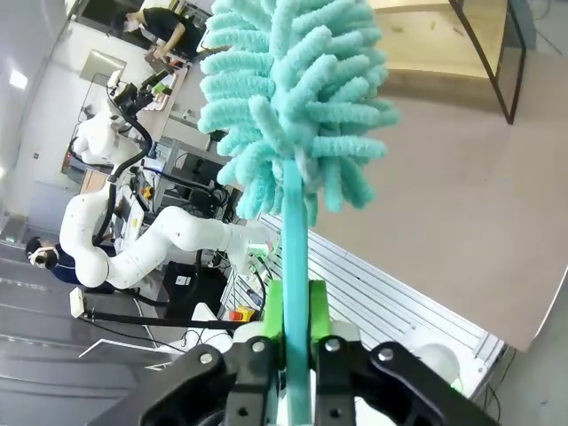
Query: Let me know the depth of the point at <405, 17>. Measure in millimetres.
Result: About 558 mm from the camera.
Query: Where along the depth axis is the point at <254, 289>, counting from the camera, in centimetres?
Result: Looks like 122.8 cm.
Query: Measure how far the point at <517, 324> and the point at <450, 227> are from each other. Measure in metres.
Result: roughly 0.239 m
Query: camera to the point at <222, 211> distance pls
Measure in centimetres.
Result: Close to 288.2 cm.
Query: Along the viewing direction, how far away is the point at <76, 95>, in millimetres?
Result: About 5137 mm from the camera.
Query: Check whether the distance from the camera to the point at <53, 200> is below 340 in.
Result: yes
